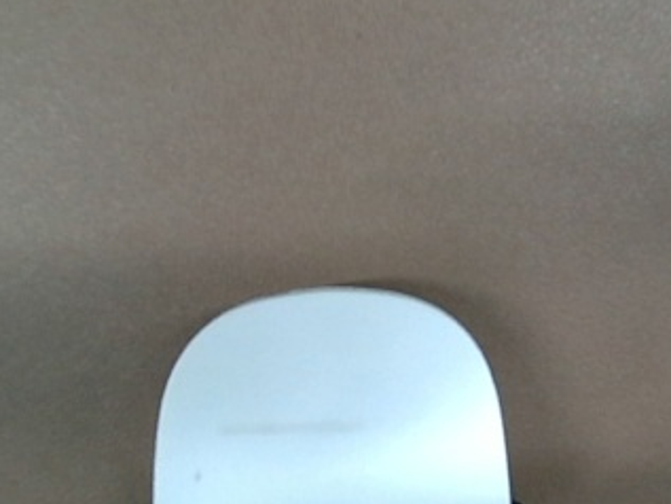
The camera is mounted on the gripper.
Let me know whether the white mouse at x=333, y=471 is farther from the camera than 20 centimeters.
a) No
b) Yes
a

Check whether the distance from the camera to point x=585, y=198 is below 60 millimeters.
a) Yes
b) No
b

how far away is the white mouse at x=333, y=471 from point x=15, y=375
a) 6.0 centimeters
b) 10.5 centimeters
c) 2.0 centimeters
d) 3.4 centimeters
a

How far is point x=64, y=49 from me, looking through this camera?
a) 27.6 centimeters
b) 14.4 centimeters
b

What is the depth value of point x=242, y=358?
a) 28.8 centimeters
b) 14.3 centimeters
b

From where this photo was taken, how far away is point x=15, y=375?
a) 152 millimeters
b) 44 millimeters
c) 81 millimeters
a

